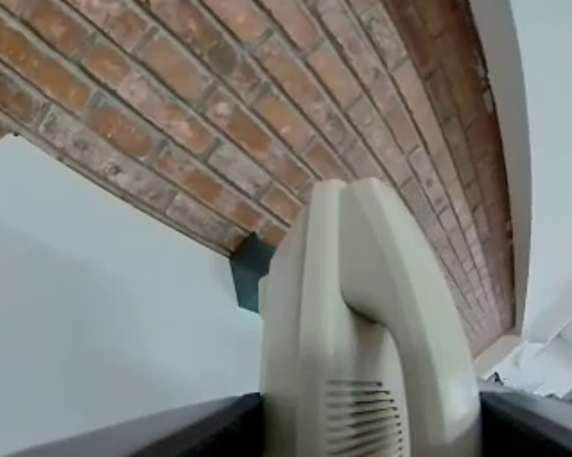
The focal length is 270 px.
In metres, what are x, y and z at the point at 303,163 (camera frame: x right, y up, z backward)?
(0.031, 0.124, -0.525)

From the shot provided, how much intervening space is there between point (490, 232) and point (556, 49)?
0.71 metres

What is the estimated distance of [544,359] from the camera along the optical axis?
356.4 cm

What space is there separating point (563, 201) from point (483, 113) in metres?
0.55

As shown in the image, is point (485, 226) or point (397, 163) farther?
point (485, 226)

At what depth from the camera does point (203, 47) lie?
0.38 metres

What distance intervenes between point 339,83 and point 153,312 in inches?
18.14

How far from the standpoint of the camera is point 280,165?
0.52m

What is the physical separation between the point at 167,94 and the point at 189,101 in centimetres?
3.4

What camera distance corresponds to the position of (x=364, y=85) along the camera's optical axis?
466mm

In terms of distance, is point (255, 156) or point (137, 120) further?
point (255, 156)

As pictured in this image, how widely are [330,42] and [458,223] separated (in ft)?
2.17

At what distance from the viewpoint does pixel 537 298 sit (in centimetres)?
126.2

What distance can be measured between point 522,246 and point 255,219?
101.8 cm

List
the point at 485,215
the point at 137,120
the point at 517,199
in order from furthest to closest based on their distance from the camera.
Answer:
the point at 485,215 → the point at 517,199 → the point at 137,120

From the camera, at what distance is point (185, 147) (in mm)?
455

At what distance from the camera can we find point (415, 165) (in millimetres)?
593

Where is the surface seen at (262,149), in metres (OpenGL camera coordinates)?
(-0.043, 0.138, -0.490)

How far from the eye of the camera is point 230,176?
0.50m

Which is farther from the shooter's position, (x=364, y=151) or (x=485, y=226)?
(x=485, y=226)

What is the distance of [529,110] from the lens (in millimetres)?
398

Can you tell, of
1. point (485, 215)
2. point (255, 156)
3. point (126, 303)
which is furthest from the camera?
point (485, 215)

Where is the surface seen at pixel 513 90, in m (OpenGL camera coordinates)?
(0.432, 0.305, -0.399)
